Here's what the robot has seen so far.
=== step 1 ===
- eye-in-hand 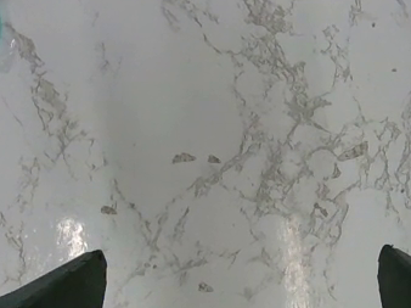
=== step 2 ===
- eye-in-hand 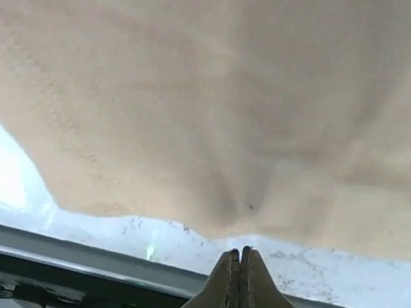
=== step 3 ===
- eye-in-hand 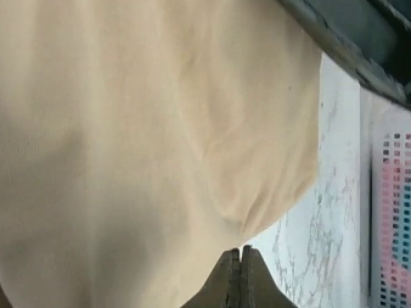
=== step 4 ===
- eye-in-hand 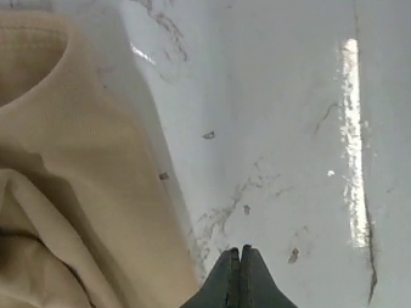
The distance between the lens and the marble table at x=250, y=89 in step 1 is 13.6 in.
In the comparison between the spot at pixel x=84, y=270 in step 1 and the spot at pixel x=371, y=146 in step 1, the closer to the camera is the spot at pixel x=84, y=270 in step 1.
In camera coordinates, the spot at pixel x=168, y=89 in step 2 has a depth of 4.2 in.
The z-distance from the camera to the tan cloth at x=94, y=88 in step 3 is 5.2 in.
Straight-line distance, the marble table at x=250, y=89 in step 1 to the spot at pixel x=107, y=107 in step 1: 3.9 in.
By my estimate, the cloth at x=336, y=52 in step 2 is 3.4 in from the camera.
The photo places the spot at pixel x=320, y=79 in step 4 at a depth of 6.2 in.
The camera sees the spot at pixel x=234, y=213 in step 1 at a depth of 13.3 in.
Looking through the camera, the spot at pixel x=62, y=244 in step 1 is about 12.6 in away.
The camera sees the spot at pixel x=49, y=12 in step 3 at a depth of 4.8 in.
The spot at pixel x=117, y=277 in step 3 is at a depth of 5.4 in.
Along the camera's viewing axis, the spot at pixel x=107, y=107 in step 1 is 13.0 in out.
